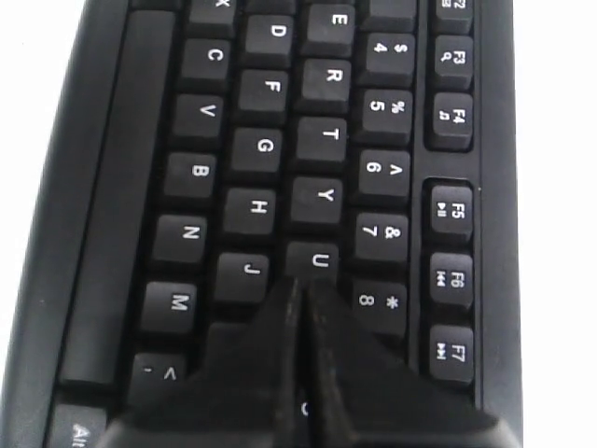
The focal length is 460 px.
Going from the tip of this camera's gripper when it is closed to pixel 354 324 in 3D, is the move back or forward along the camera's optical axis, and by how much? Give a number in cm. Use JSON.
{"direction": "back", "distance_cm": 3.0}

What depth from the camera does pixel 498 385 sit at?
120 millimetres

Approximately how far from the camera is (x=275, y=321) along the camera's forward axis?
0.294ft

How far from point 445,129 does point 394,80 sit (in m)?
0.02

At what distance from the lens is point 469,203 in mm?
130

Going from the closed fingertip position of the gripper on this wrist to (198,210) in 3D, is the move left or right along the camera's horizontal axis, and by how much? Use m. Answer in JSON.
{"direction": "left", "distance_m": 0.031}

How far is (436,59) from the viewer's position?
140mm

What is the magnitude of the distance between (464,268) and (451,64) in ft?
0.20

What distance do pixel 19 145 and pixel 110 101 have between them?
43 mm

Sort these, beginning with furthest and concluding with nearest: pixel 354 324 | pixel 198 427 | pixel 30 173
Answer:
pixel 30 173
pixel 354 324
pixel 198 427

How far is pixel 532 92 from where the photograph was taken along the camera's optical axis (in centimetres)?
15.9

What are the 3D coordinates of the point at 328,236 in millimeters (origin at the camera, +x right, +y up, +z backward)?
(9, -9, -131)

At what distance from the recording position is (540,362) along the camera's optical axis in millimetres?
139

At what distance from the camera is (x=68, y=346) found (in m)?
0.13

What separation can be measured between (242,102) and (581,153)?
112 millimetres

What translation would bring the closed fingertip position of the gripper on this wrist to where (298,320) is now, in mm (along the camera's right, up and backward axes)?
(-2, 10, 26)

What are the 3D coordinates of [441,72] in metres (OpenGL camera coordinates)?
(0.043, 0.040, -0.139)

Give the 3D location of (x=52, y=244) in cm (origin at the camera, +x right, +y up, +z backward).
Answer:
(-7.3, -1.1, -13.8)

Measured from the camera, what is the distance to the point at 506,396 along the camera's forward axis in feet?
0.39

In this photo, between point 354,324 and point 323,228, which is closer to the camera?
point 354,324

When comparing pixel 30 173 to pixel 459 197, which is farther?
pixel 30 173

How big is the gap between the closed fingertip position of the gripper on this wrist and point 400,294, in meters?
0.03

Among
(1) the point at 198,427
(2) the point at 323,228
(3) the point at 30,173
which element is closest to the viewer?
(1) the point at 198,427

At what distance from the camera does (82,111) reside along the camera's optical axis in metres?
0.15

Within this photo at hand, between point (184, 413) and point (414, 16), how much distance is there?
132 millimetres

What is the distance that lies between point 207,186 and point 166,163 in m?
0.01

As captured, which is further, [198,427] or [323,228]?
[323,228]
